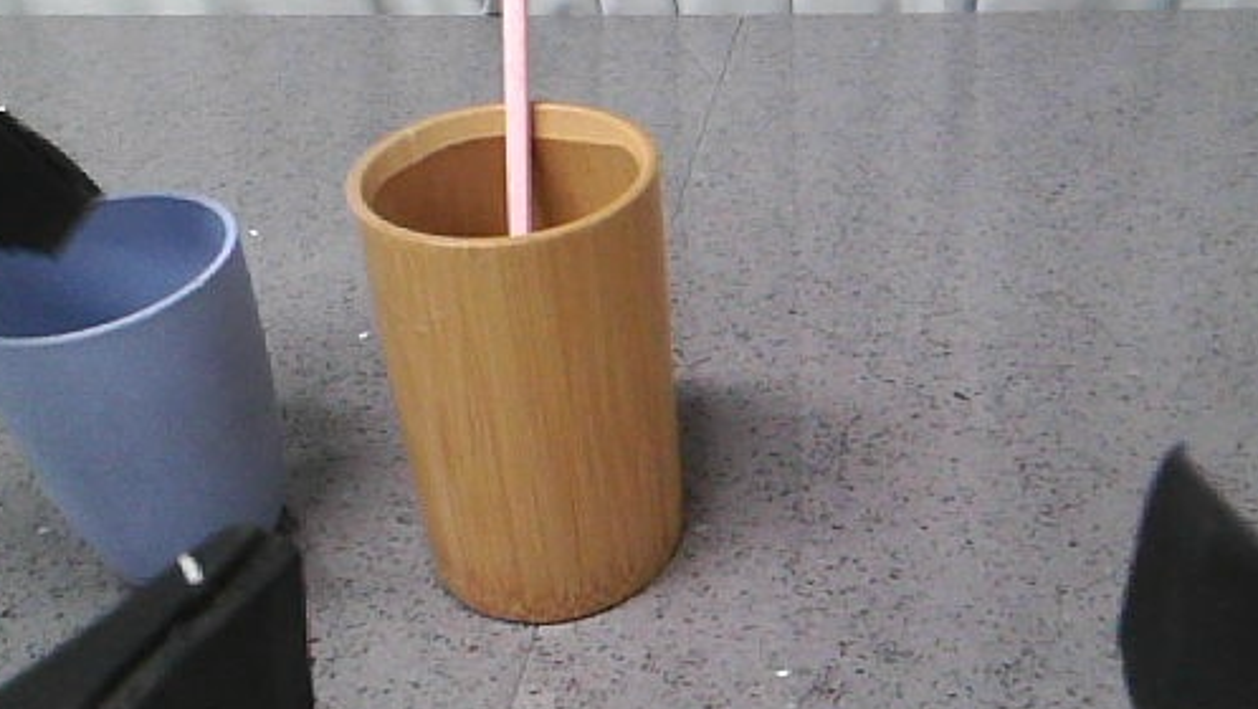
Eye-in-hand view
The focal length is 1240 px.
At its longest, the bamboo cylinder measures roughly 14.8 centimeters.
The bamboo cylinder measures 7.6 centimeters across.
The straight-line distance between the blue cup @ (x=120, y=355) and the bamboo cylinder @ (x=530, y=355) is 11.0 centimeters.
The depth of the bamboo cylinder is 30.9 centimeters.
